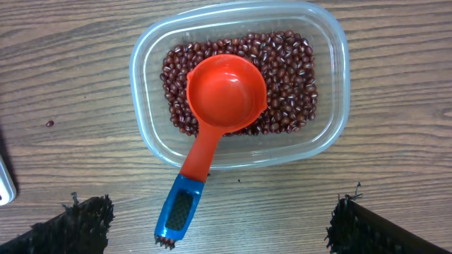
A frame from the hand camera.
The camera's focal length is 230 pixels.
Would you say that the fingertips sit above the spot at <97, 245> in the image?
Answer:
yes
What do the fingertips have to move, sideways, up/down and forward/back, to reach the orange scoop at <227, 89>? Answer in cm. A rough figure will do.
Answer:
0 cm right, then 2 cm up, then 11 cm forward
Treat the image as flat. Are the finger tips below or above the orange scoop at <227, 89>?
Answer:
below
